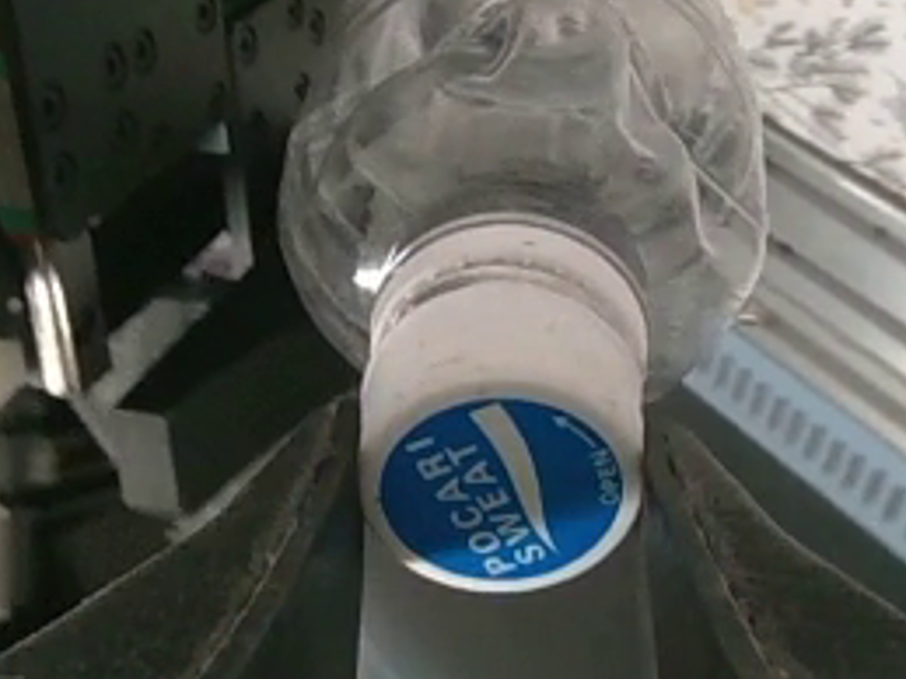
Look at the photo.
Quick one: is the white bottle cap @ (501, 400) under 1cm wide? no
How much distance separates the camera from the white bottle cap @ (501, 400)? about 12.9cm
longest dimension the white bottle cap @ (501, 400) about 4.0cm
